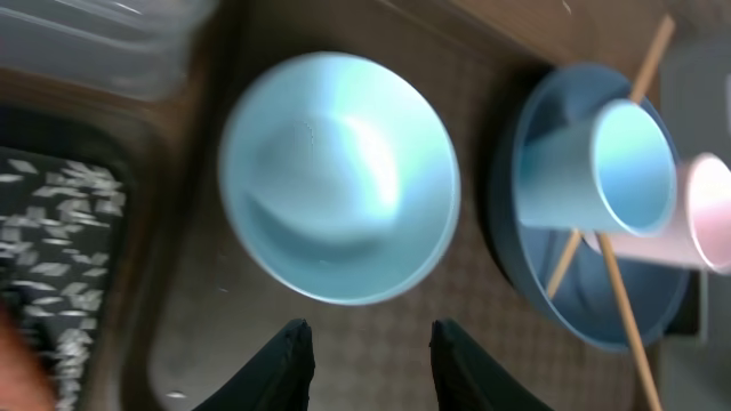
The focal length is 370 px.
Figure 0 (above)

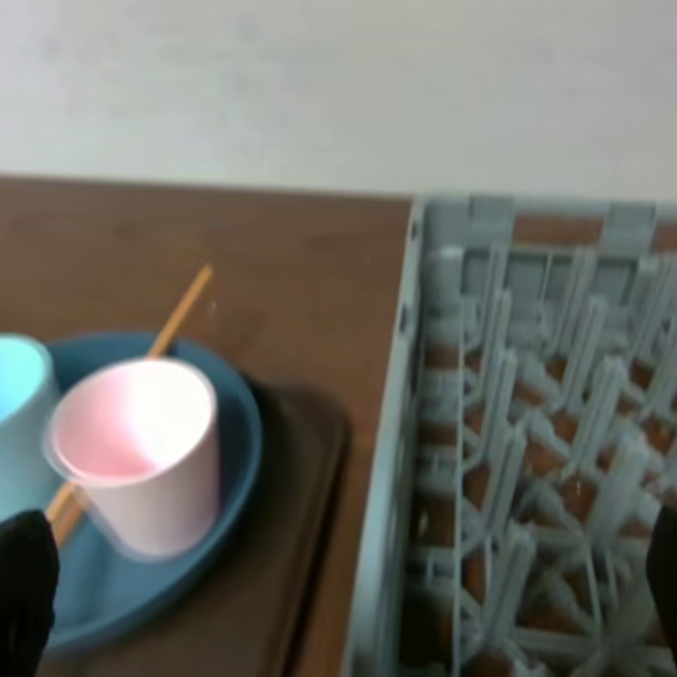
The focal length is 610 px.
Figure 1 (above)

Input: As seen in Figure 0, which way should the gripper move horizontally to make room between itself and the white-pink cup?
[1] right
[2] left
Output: [2]
